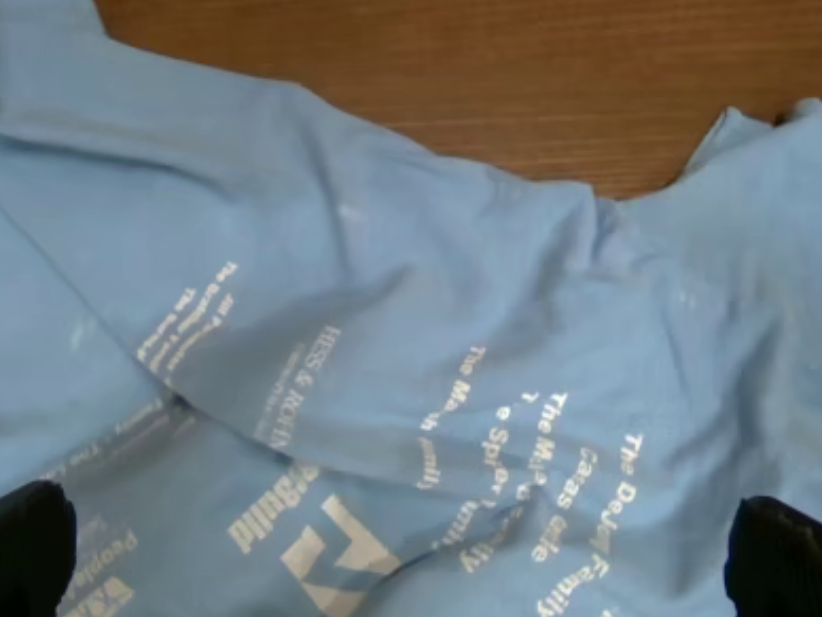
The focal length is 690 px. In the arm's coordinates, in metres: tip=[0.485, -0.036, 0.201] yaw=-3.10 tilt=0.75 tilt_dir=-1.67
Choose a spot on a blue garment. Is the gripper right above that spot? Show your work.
Blue garment: at (405, 384)
Spot straight below the gripper: (335, 491)
Error right in the picture ≈ 0.029 m
Error up in the picture ≈ 0.046 m
Picture right, in the arm's axes = (cos(yaw), sin(yaw)) = (cos(-3.10), sin(-3.10)) = (-0.999, -0.042)
Picture up, in the arm's axes = (-sin(yaw), cos(yaw)) = (0.042, -0.999)
Move = error right × picture right + error up × picture up = 0.029 × (-0.999, -0.042) + 0.046 × (0.042, -0.999) = (-0.027, -0.047) m
New position = tip + move = (0.485, -0.036) + (-0.027, -0.047) = (0.458, -0.083) m
Distance to move = √((-0.027)² + (-0.047)²) = 0.054 m
Lined up (within 0.02 m)? 0.054 ≥ 0.02, so no
